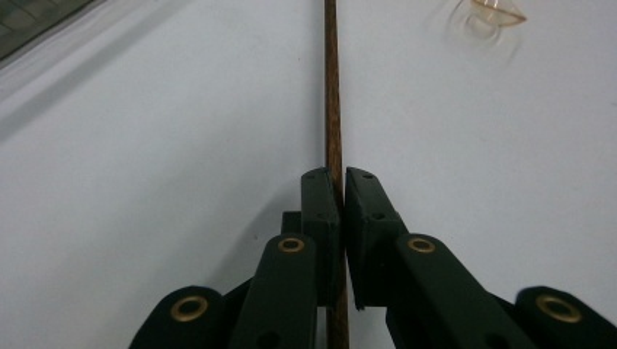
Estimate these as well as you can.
Prompt: Is the spot at (x=531, y=45) at less than 40cm from the camera?
Response: Yes

Prompt: I want the one farther from the camera, the spot at (x=79, y=63) or the spot at (x=34, y=197).
Response: The spot at (x=79, y=63)

Prompt: What's the camera's distance to the thin brown chopstick located at (x=332, y=87)? Report lengths in cm. Round it.
Response: 14cm

Prompt: Would you say the spot at (x=524, y=201) sits under 9cm away from the camera?
Response: No

Prompt: How far away does the spot at (x=364, y=112) sit from the point where this was shot? Report lengths in cm. Round it.
Response: 14cm

Prompt: Would you say the spot at (x=432, y=41) lies more than 7.7cm from where the camera is?
Response: Yes

Prompt: distance camera the spot at (x=173, y=85)
Report lengths in cm. Round it.
Response: 14cm

